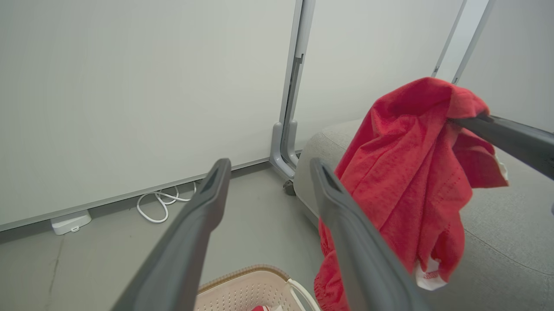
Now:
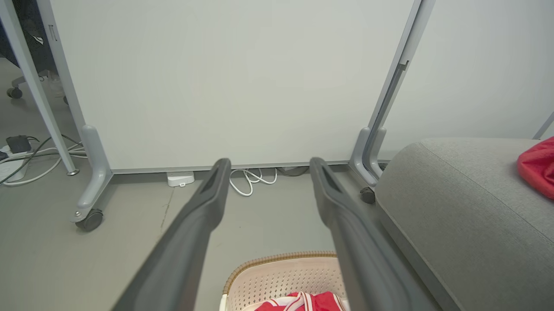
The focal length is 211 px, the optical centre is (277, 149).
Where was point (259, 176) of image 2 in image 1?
[175, 195]
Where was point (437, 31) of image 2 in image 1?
[323, 23]
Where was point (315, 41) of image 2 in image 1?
[202, 40]
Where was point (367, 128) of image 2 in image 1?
[279, 123]
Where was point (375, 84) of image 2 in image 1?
[277, 80]
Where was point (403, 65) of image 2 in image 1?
[299, 58]
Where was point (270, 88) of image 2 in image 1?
[161, 97]
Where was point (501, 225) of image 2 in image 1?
hidden
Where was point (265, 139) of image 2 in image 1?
[170, 154]
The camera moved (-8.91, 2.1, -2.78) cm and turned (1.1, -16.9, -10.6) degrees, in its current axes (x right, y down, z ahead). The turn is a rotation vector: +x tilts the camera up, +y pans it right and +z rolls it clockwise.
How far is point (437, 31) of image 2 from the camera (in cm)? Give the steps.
Match in image 1: (323, 23)
Lens distortion: too large to triangulate
Estimated depth ≈ 68.0 cm
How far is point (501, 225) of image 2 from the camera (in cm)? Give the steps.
Match in image 1: hidden, so can't triangulate
Estimated depth ≈ 35.7 cm
